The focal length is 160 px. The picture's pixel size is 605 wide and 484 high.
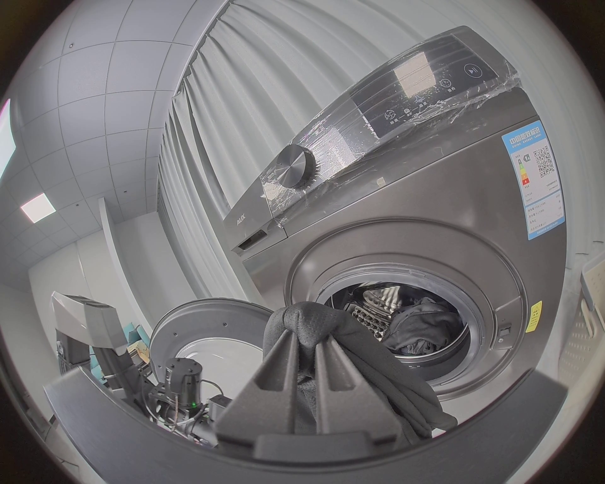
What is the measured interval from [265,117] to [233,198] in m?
0.62

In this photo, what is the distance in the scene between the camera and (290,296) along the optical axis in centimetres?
35.9

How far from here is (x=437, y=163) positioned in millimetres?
122

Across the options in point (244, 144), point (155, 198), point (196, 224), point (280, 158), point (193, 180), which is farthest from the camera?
point (155, 198)

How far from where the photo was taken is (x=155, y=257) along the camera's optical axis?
2.93 metres

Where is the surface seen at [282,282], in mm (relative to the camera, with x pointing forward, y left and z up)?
(345, 44, -88)

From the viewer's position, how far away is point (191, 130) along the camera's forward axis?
1.15 meters

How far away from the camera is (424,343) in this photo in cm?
29.2

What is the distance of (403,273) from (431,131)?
165 mm

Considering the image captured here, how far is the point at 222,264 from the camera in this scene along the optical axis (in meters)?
1.34

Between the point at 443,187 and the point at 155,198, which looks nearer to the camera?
the point at 443,187

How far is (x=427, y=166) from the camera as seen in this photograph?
130 mm

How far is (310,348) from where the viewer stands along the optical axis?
0.07m

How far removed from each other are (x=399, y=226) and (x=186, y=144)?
6.206 feet

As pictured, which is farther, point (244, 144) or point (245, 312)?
point (244, 144)

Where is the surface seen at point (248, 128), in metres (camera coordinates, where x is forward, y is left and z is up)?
(0.890, 0.349, 0.725)

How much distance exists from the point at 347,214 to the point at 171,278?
425.5 cm

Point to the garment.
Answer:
[371, 365]
